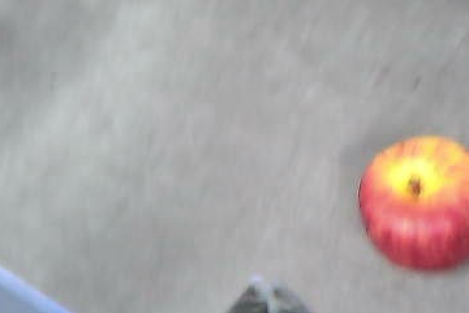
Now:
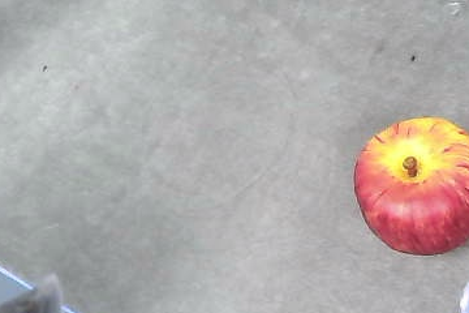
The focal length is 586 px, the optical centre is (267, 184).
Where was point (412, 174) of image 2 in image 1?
[416, 191]
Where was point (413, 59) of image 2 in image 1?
[418, 83]
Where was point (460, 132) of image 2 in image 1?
[464, 152]
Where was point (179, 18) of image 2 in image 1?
[188, 35]
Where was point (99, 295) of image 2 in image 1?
[98, 303]
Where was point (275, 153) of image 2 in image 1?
[279, 168]
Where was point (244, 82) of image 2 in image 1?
[250, 99]
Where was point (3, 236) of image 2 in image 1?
[4, 238]
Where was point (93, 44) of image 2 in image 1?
[102, 57]
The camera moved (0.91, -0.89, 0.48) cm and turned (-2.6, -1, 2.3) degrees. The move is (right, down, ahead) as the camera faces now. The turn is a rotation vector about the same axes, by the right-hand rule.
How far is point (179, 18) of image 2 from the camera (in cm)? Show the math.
Match in image 1: (188, 35)
Lens distortion: small
Without the rotation = (188, 35) rotated by (2.6, 1, -2.3) degrees = (191, 10)
Disparity in x = 191 - 179 = 12 px
Pixels from centre = 191 - 267 = -76 px
Depth = (focal length · move right - pixels from centre · move ahead) / disparity = (586 · 0.91 - (-76) · 0.48) / 12 = (533.26 - (-36.48)) / 12 = 569.74 / 12 = 47.5 cm
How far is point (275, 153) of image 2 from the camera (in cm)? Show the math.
Match in image 1: (279, 168)
Lens distortion: small
Without the rotation = (279, 168) rotated by (2.6, 1, -2.3) degrees = (288, 141)
Disparity in x = 288 - 275 = 13 px
Pixels from centre = 288 - 267 = 21 px
Depth = (focal length · move right - pixels from centre · move ahead) / disparity = (586 · 0.91 - 21 · 0.48) / 13 = (533.26 - 10.08) / 13 = 523.18 / 13 = 40.2 cm
